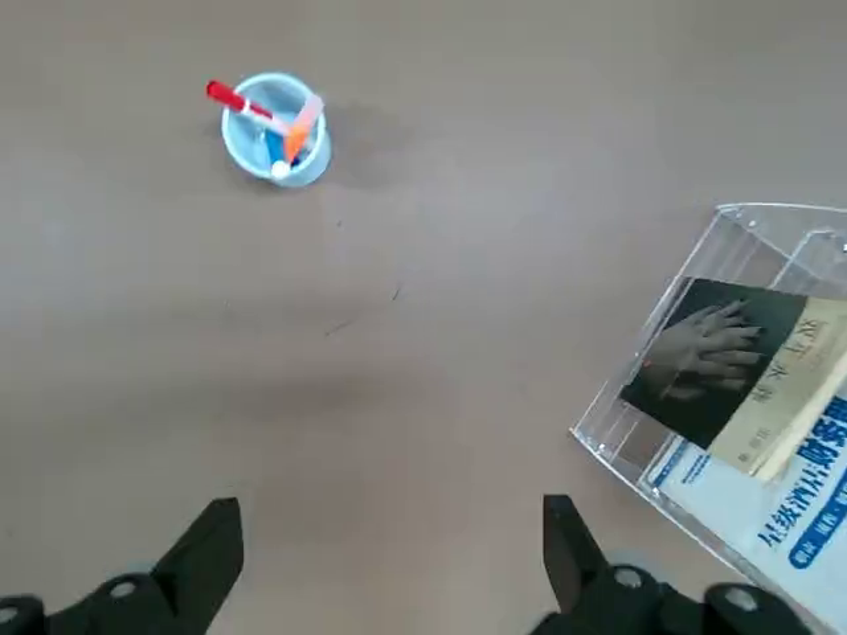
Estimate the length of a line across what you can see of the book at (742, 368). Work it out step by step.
Real size ≈ 16.0 cm
Edges: (698, 446), (786, 294)
Size in pixels = √((786 − 698)² + (446 − 294)²) = 176 px
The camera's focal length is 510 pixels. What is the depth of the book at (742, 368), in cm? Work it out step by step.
Distance = focal length × real size ÷ size in pixels = 510 × 16.0 ÷ 176 = 46.4 cm
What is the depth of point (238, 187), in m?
0.55
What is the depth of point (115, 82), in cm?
53.3
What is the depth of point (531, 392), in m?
0.60
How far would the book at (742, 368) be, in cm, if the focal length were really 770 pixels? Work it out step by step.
Distance = focal length × real size ÷ size in pixels = 770 × 16.0 ÷ 176 = 70.0 cm
